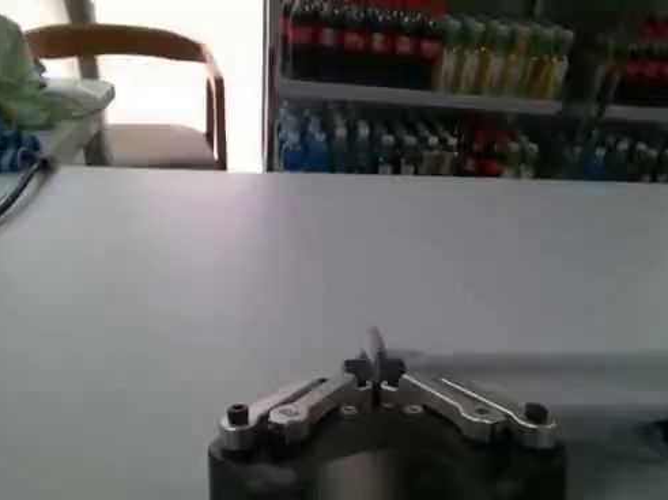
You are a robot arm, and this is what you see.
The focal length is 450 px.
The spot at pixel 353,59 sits 125 cm from the camera.
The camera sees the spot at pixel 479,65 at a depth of 130 cm.
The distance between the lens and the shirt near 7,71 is 66 cm.
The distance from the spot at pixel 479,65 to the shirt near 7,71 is 114 cm.
